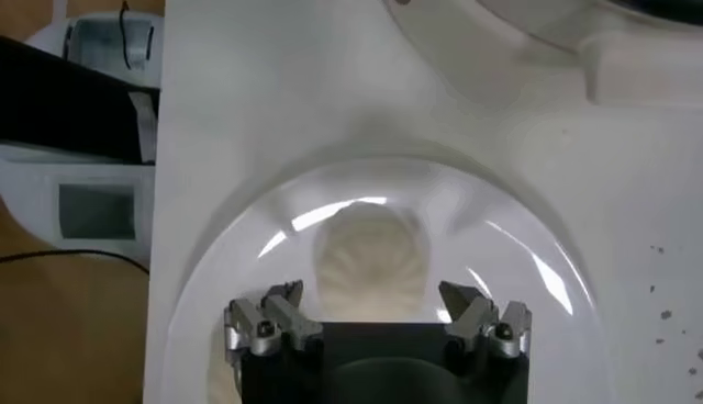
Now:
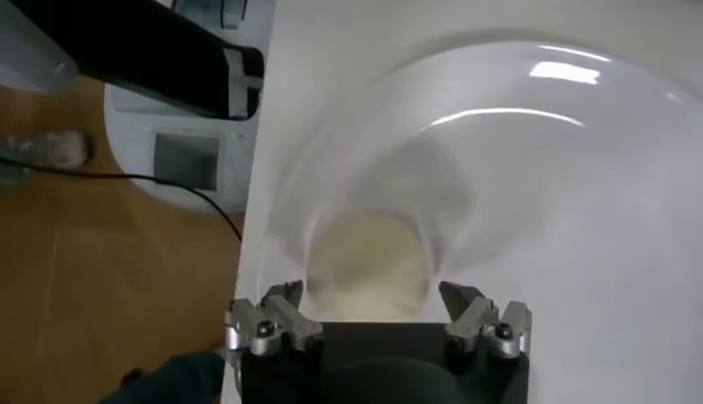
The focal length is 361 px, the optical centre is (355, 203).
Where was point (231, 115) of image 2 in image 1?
[144, 161]
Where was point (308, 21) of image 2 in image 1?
[194, 128]
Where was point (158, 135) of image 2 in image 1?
[62, 186]
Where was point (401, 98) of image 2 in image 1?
[283, 208]
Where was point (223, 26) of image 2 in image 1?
[128, 66]
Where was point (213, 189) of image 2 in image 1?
[131, 237]
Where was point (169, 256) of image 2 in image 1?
[89, 306]
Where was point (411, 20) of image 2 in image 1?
[291, 127]
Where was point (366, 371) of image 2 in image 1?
on the gripper
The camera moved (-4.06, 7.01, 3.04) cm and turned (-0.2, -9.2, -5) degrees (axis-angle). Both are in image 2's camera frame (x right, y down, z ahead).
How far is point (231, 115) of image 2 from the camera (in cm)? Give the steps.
In image 1: (144, 161)
Lens distortion: small
With the camera's turn undone = (144, 161) rotated by (0.2, 9.2, 5) degrees = (220, 148)
Parallax in y = 148 - 115 = 33 px
Pixels from centre = 148 - 203 = -55 px
Depth = (focal length · move down - pixels from centre · move ahead) / parallax = (361 · 7.01 - (-55) · 3.04) / 33 = (2530.61 - (-167.2)) / 33 = 2697.81 / 33 = 81.8 cm
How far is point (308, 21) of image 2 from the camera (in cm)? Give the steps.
In image 1: (194, 128)
Lens distortion: small
With the camera's turn undone = (194, 128) rotated by (0.2, 9.2, 5) degrees = (266, 120)
Parallax in y = 120 - 21 = 99 px
Pixels from centre = 120 - 203 = -83 px
Depth = (focal length · move down - pixels from centre · move ahead) / parallax = (361 · 7.01 - (-83) · 3.04) / 99 = (2530.61 - (-252.32)) / 99 = 2782.93 / 99 = 28.1 cm
